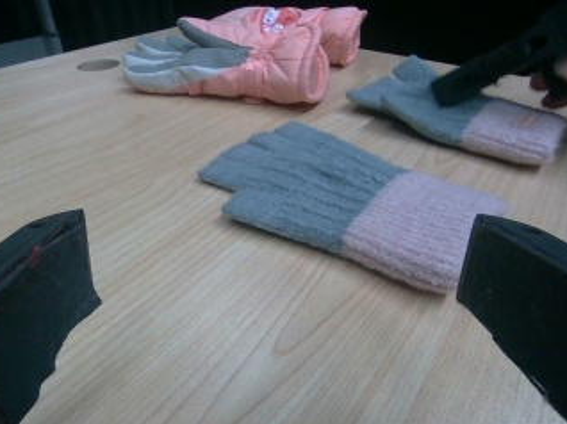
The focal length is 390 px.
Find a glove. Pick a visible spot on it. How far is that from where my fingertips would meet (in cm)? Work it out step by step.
Where the fingertips would meet: pixel (271, 239), depth ≈ 11.4 cm
Glove: pixel (493, 127), depth ≈ 26.7 cm
Ahead = object depth - fingertip depth = 26.7 - 11.4 = 15.3 cm
Right of the fingertips ≈ 16.7 cm
Down from the fingertips ≈ -6.8 cm
Total distance = √(ahead² + right² + down²) = √(15.3² + 16.7² + (-6.8)²) = 23.6 cm
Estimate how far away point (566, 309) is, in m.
0.065
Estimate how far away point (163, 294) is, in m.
0.170
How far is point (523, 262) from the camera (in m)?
0.073
